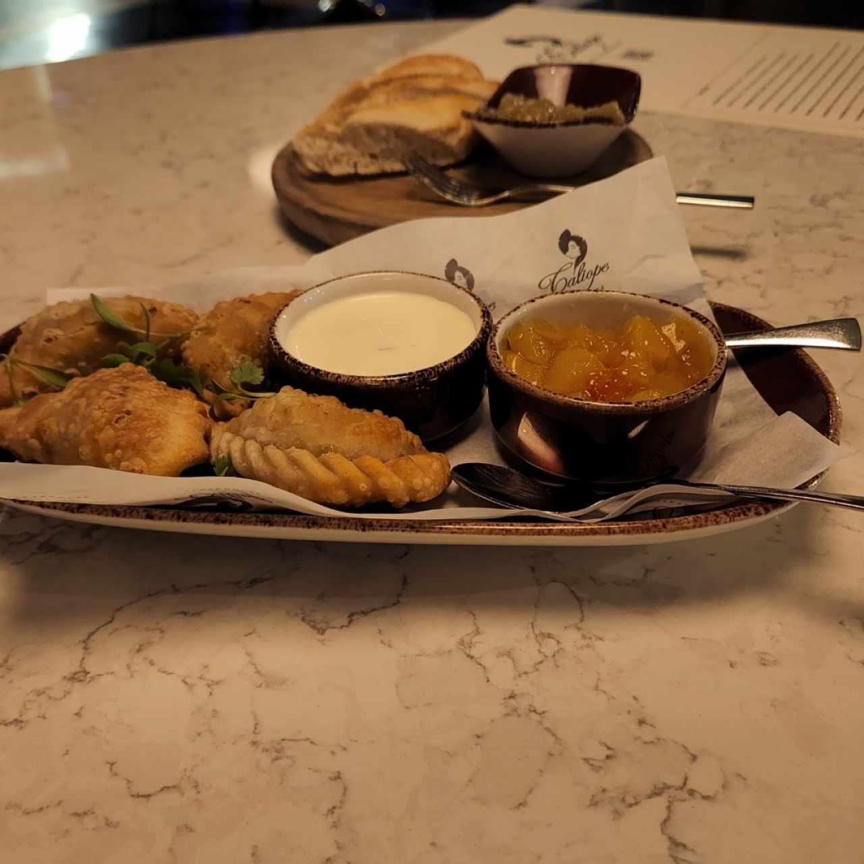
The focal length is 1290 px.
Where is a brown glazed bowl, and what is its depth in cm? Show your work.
Pixel: (601, 422)
Opposite edges: (490, 389), (713, 414)
Size in the image = sqrt((713 - 490)^2 + (414 - 389)^2) = 224 px
Actual size ≈ 8.3 cm
Depth = focal length * actual size / size in the image = 1290 * 8.3 / 224 = 47.8 cm
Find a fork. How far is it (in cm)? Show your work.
Pixel: (487, 197)
Opposite edges: (410, 171), (754, 202)
Size in the image = sqrt((754 - 410)^2 + (202 - 171)^2) = 345 px
Actual size ≈ 18.4 cm
Depth = focal length * actual size / size in the image = 1290 * 18.4 / 345 = 68.8 cm
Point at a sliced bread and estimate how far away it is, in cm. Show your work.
Pixel: (397, 119)
Opposite edges: (300, 156), (493, 82)
Size in the image = sqrt((493 - 300)^2 + (156 - 82)^2) = 207 px
Actual size ≈ 11.5 cm
Depth = focal length * actual size / size in the image = 1290 * 11.5 / 207 = 71.7 cm
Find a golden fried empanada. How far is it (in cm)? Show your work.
Pixel: (329, 451)
Opposite edges: (213, 428), (448, 475)
Size in the image = sqrt((448 - 213)^2 + (475 - 428)^2) = 240 px
Actual size ≈ 8.8 cm
Depth = focal length * actual size / size in the image = 1290 * 8.8 / 240 = 47.3 cm
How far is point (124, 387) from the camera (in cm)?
49.7
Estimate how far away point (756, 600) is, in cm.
46.2
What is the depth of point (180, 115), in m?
0.896
